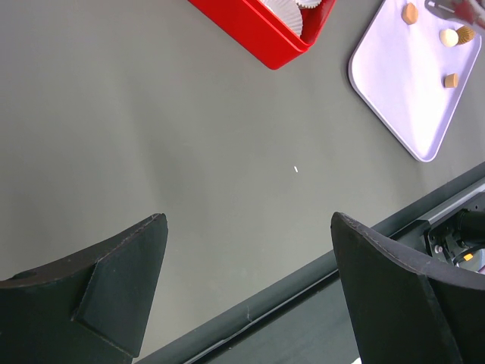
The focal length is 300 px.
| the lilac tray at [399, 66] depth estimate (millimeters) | 453 |
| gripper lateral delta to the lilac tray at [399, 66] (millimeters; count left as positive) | -232 |
